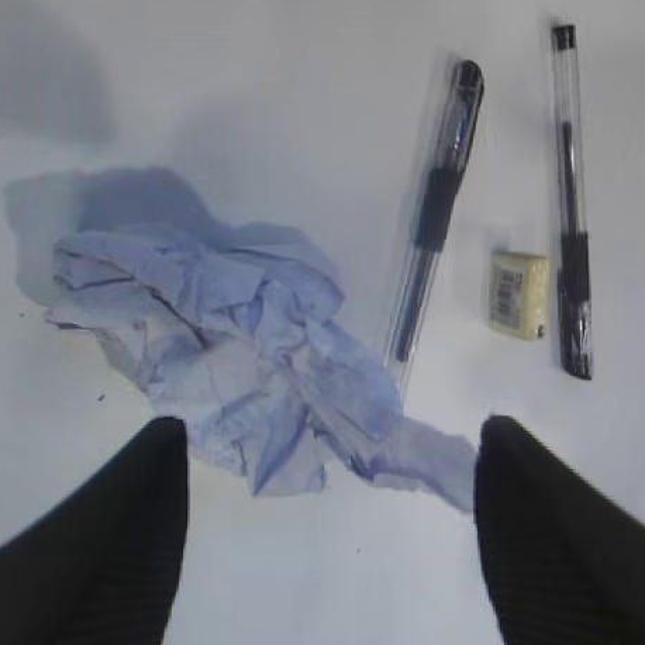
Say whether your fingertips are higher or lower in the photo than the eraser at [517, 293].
lower

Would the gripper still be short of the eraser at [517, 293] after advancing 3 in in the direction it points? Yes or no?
yes

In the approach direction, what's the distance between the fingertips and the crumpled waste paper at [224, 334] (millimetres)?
69 mm

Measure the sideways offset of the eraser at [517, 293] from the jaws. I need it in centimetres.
right 7.2 cm

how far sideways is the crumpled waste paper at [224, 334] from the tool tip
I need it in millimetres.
left 29 mm

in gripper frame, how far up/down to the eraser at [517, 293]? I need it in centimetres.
down 2.7 cm

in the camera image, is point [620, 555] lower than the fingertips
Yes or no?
yes

